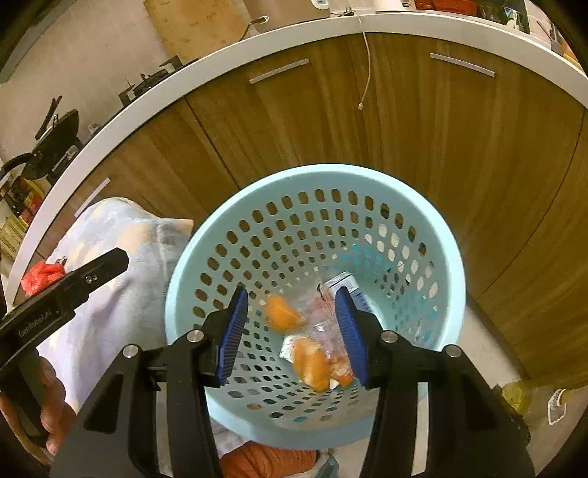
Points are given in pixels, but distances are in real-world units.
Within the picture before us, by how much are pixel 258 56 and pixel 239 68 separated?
0.045m

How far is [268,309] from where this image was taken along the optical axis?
0.324 meters

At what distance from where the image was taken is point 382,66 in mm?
404

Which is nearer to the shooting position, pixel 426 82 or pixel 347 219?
pixel 347 219

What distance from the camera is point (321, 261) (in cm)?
35.9

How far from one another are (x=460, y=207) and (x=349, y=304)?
0.557 meters

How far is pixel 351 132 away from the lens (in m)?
0.572

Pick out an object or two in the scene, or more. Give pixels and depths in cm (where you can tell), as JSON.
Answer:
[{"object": "yellowish bag", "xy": [521, 393]}, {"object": "clear plastic wrapper", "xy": [327, 331]}, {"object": "red crumpled wrapper", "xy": [42, 275]}, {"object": "small carton", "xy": [347, 285]}, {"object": "light blue perforated basket", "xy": [315, 176], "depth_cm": 24.9}]

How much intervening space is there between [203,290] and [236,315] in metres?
0.164

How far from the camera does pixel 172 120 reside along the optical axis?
36.0cm

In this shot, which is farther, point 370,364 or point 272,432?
point 272,432

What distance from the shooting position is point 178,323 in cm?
18.7

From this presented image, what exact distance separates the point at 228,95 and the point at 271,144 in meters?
0.164

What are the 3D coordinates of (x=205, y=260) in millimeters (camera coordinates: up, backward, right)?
(-23, -245, -100)

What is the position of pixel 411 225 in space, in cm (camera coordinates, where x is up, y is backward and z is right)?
(1.3, -19.6, 11.4)

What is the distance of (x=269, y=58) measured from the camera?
35.5 cm

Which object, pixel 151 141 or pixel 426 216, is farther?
pixel 151 141

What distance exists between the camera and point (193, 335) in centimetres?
7.5
